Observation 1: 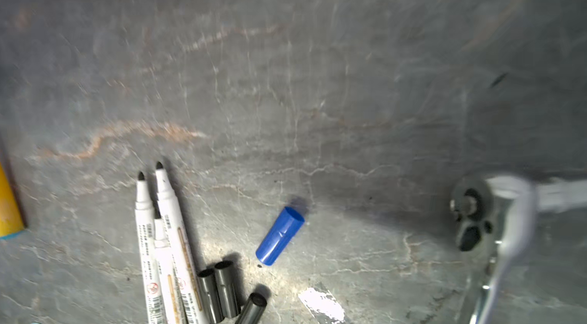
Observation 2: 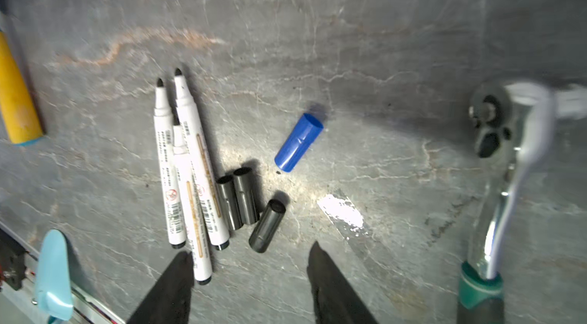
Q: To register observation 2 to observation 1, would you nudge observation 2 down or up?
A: down
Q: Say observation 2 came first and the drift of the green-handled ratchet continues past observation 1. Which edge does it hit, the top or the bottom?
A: the bottom
